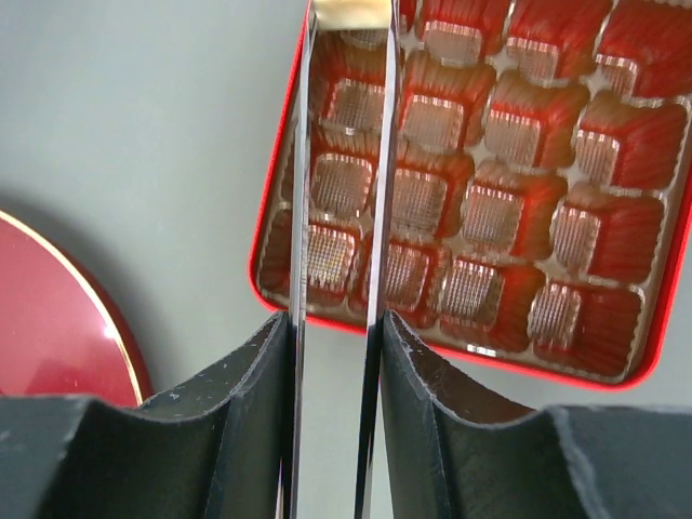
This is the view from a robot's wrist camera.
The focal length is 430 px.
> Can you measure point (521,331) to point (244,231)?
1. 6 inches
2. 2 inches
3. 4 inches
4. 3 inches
1
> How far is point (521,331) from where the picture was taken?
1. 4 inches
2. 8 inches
2
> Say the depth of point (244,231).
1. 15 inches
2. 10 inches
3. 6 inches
2
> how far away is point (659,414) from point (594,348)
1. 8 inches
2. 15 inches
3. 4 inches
1
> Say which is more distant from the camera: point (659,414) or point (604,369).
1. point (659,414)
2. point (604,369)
2
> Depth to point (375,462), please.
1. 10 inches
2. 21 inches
1
